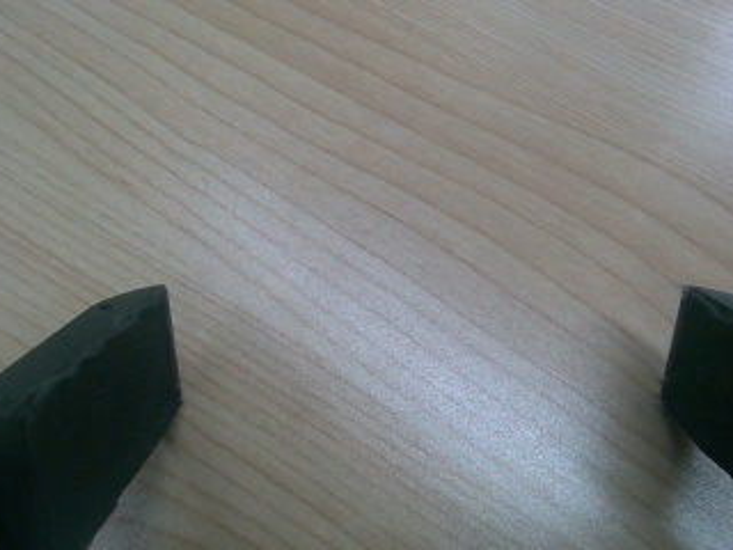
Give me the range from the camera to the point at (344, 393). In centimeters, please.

The camera is 9.8 cm from the point at (344, 393).

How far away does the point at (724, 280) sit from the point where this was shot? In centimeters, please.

Maybe 10.7 cm.

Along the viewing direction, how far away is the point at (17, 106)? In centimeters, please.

It's about 13.2 cm away.

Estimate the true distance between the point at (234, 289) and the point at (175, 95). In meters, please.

0.061 m

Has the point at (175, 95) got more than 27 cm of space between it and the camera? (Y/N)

N

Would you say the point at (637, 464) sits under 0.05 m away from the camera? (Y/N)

N

